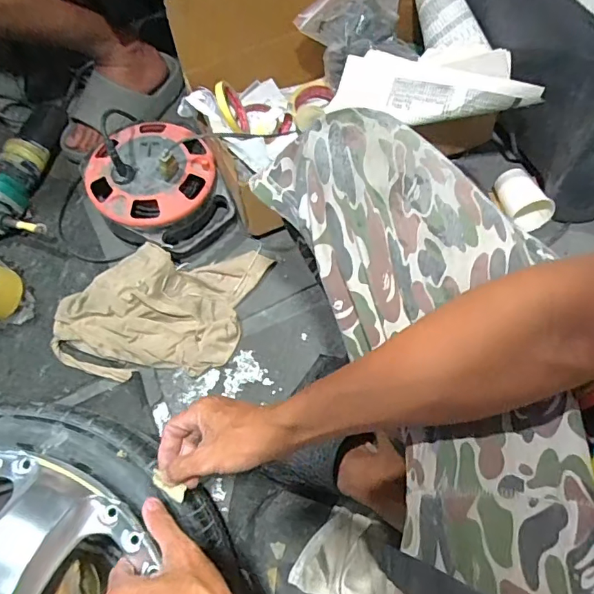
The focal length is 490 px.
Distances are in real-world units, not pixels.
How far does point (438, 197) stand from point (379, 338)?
12.5 centimetres

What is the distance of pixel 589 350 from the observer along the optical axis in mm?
288

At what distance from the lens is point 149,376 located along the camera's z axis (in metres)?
0.724

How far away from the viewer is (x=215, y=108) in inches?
28.09

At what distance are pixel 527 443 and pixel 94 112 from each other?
2.797ft

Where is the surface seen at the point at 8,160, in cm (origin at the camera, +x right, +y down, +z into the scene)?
(-48.7, -23.1, 82.3)

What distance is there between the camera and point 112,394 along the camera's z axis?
0.713m

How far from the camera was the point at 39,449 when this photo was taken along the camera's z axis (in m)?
0.527

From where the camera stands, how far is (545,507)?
0.317m

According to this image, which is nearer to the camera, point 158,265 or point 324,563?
point 324,563

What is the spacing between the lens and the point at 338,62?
2.585ft

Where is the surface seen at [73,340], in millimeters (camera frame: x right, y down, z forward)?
(-335, 65, 730)

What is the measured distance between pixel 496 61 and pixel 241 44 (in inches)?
15.54

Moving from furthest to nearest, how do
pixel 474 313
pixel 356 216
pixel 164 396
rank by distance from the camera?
pixel 164 396 > pixel 356 216 > pixel 474 313

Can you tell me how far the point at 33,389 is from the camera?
734 mm

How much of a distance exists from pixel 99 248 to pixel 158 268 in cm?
16.5

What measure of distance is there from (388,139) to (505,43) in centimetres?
49.8

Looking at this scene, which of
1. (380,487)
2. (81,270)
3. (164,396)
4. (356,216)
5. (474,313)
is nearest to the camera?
(474,313)

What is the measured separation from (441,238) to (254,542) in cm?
47.6

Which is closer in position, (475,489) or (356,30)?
(475,489)

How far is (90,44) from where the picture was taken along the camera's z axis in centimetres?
79.7

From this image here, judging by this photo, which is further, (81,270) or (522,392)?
(81,270)

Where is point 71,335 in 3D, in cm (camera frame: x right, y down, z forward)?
(-33.8, 5.7, 72.9)
